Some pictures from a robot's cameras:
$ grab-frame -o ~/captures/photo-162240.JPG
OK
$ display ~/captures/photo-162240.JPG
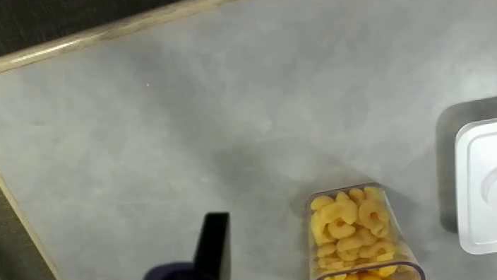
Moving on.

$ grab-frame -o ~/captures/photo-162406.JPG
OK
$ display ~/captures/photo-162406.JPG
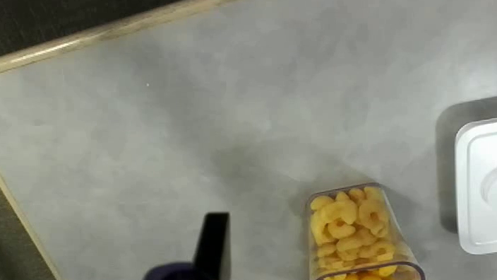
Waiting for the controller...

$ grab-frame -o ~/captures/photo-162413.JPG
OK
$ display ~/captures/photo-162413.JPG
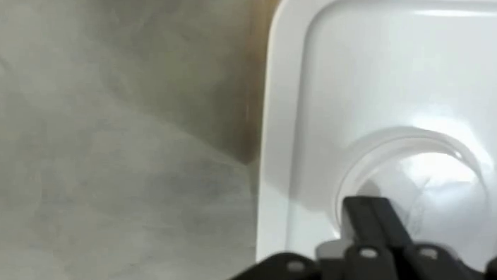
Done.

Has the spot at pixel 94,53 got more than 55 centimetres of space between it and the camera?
No.
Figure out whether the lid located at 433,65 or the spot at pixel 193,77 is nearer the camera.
The lid located at 433,65.
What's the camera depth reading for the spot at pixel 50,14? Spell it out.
Thirty-one centimetres.
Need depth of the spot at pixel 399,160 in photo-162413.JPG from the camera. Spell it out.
Sixteen centimetres.
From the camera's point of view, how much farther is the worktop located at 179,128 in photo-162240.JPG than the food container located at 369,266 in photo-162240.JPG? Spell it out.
Eleven centimetres.
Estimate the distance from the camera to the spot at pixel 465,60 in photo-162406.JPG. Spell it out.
Fifty-one centimetres.
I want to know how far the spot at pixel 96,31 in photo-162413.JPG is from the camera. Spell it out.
Thirty-one centimetres.
